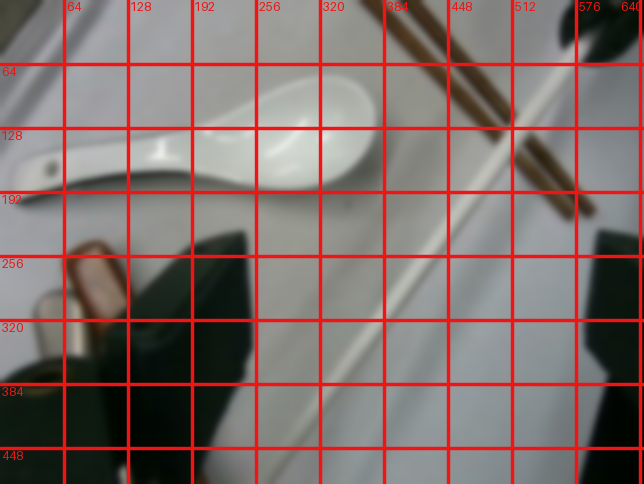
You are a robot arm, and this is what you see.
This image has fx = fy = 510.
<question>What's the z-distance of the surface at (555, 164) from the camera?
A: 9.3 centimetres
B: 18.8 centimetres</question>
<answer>B: 18.8 centimetres</answer>
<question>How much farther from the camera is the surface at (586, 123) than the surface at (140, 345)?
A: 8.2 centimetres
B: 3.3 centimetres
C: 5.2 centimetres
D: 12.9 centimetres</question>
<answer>D: 12.9 centimetres</answer>
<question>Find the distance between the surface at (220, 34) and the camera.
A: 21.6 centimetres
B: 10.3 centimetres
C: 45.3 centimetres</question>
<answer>A: 21.6 centimetres</answer>
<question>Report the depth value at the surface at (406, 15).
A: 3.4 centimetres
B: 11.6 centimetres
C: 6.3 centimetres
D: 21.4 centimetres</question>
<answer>D: 21.4 centimetres</answer>
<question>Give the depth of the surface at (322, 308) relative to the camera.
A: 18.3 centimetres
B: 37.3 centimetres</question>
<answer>A: 18.3 centimetres</answer>
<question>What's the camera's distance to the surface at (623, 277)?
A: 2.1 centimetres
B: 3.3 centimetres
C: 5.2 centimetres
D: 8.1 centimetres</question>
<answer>D: 8.1 centimetres</answer>
